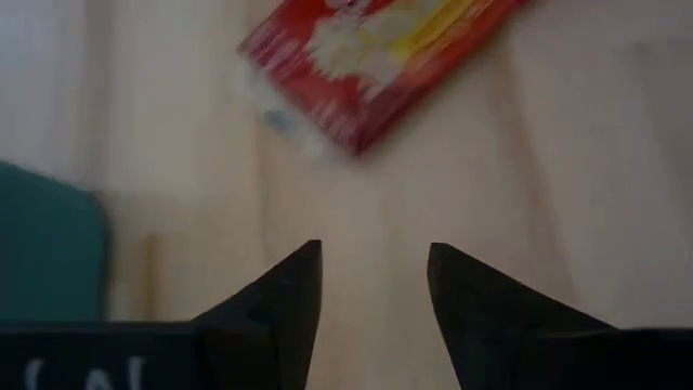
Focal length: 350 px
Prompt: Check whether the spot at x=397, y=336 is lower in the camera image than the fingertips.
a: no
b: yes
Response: b

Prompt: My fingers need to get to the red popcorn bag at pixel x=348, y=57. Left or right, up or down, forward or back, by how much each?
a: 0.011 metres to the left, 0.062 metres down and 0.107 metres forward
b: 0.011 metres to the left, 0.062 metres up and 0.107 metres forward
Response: b

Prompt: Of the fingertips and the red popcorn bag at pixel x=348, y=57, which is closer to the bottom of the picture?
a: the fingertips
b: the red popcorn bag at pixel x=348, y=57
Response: a

